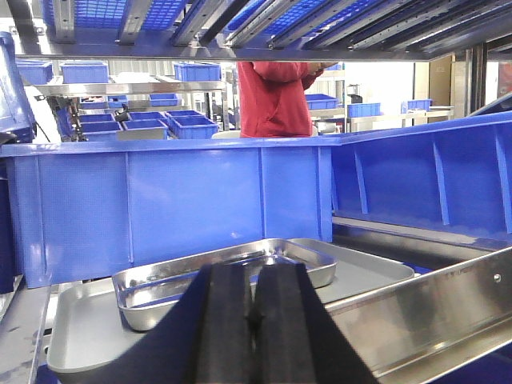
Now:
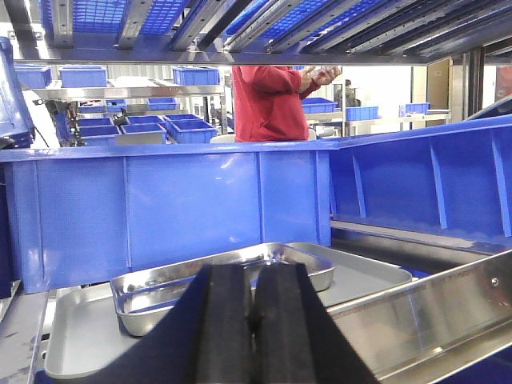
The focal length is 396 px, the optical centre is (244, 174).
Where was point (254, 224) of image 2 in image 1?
[256, 220]
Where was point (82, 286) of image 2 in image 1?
[84, 281]
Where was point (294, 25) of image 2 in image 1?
[296, 20]
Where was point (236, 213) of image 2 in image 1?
[238, 208]
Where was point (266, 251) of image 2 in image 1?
[268, 247]
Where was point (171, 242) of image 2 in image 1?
[173, 237]
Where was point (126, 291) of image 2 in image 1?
[128, 286]
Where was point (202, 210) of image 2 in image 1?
[204, 206]
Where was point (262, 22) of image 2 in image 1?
[264, 17]
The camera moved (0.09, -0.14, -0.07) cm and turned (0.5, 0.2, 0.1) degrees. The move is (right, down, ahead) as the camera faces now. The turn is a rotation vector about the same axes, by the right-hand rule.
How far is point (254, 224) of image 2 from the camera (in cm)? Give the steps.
Same point in image 1: (256, 220)
Lens distortion: small
Corrected for the turn = (256, 220) rotated by (-0.5, -0.2, -0.1) degrees = (255, 223)
Disparity in x = 255 - 254 = 1 px, too small to triangulate
Depth by eye ≈ 62.9 cm
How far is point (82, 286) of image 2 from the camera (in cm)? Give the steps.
Same point in image 1: (84, 281)
Lens distortion: small
Corrected for the turn = (84, 281) rotated by (-0.5, -0.2, -0.1) degrees = (82, 285)
Disparity in y = 285 - 286 = -1 px, too small to triangulate
Depth by eye ≈ 51.0 cm
